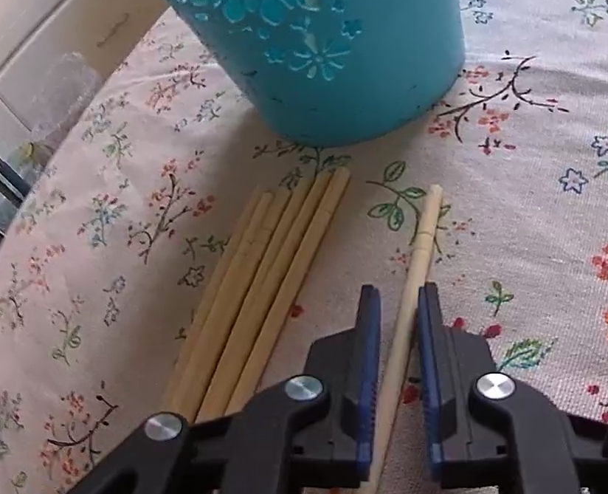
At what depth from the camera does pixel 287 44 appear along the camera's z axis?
0.14 metres

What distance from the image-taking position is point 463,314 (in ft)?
0.40

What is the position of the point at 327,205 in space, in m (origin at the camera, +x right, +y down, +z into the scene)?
(0.008, -0.015, 0.163)

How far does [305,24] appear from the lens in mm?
131

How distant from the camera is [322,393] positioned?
79 mm

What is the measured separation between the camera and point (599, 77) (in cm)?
13.7

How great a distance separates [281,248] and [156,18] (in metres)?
1.39

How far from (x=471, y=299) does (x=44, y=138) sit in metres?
1.02

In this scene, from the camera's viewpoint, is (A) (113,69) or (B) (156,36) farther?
(A) (113,69)

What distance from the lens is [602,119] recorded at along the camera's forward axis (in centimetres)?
12.9

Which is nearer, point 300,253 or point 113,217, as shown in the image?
point 300,253

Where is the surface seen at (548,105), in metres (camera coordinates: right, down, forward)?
(0.089, -0.051, 0.143)

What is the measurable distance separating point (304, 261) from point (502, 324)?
70 mm

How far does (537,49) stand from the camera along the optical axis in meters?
0.16

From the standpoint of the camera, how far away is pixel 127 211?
225mm

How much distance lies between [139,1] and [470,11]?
4.363 feet
